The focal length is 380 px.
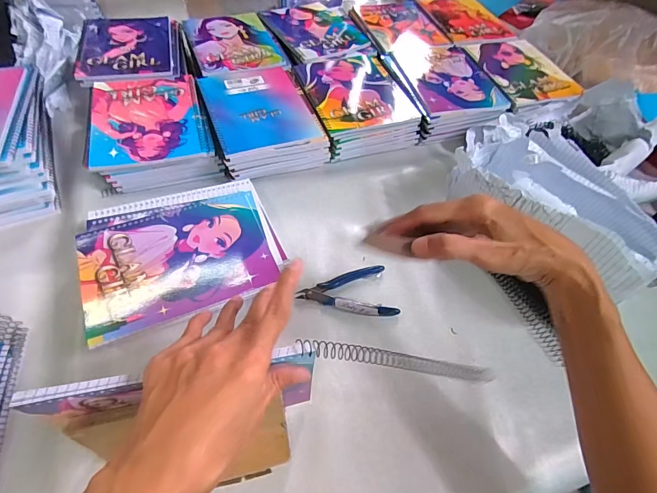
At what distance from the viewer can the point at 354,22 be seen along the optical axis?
2.632 feet

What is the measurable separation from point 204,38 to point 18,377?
62.3 cm

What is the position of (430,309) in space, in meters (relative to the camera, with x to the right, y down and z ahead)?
(0.128, 0.079, 0.483)

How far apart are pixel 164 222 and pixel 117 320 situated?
129 millimetres

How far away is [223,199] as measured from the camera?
48.7cm

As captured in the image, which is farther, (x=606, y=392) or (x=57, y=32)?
(x=57, y=32)

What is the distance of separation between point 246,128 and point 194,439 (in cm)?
45.9

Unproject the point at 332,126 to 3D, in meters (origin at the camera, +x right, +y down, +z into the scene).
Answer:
(0.007, -0.183, 0.583)

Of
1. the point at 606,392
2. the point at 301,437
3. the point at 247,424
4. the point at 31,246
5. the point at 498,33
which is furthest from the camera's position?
the point at 498,33

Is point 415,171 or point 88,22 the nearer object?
point 415,171

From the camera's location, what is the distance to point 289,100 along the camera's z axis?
618 mm

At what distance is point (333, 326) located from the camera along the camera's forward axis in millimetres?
462

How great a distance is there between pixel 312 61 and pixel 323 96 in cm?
11.1

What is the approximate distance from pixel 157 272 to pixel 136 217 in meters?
0.092

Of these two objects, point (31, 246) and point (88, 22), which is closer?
point (31, 246)

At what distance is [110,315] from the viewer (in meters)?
0.379

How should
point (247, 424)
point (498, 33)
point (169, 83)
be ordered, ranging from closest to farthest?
point (247, 424) < point (169, 83) < point (498, 33)

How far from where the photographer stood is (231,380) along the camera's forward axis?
0.222 metres

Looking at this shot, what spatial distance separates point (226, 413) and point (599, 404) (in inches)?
10.62

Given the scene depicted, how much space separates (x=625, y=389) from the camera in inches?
10.69

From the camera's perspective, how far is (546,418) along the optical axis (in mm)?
404

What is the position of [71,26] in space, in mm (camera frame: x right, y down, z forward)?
(-472, -404, 703)

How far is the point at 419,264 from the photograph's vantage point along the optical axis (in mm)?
516
